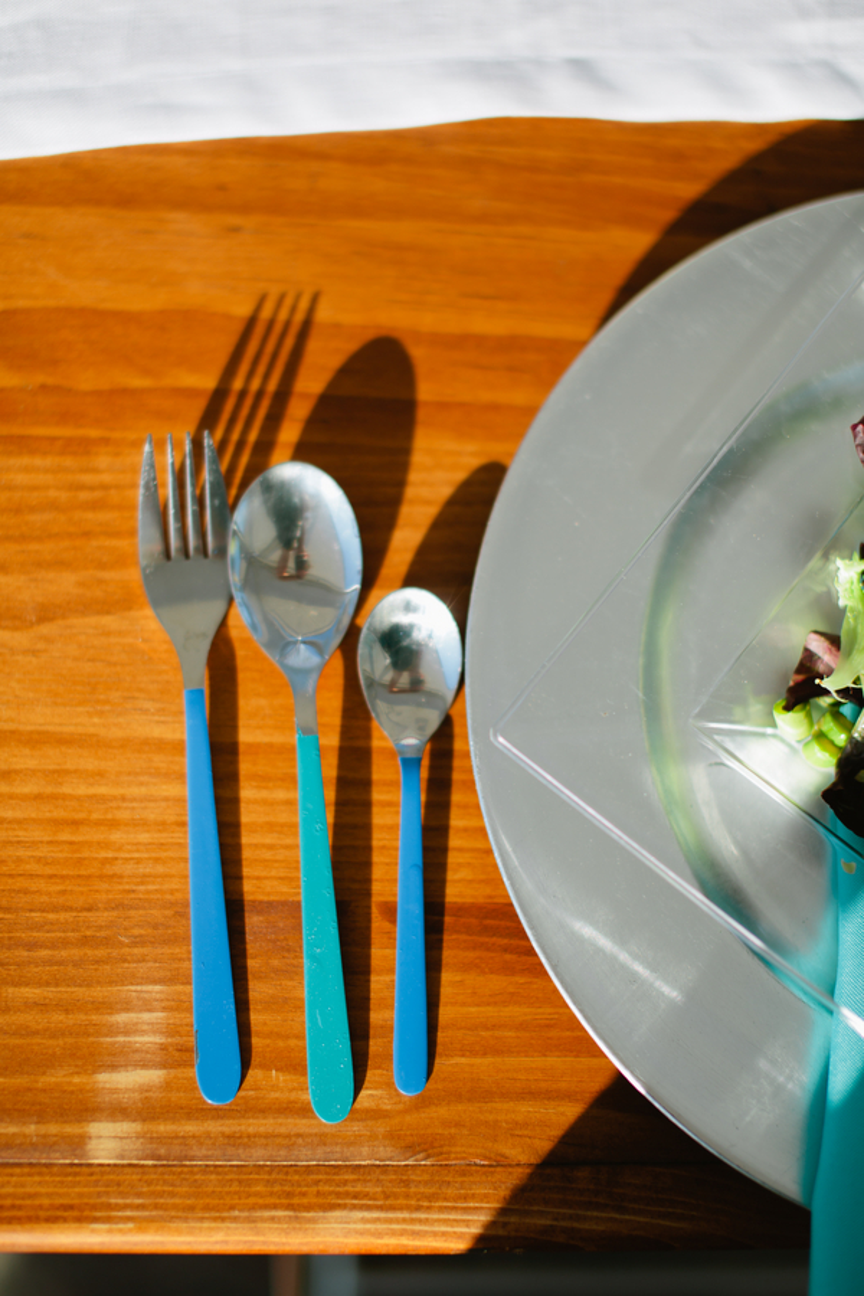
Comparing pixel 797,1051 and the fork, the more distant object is the fork.
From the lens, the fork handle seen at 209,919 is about 259 mm away.
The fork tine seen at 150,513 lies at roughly 290 mm from the camera.
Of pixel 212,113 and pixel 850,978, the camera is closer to pixel 850,978.
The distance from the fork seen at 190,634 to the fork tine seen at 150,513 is 41 mm.
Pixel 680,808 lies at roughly 253 mm from the camera.
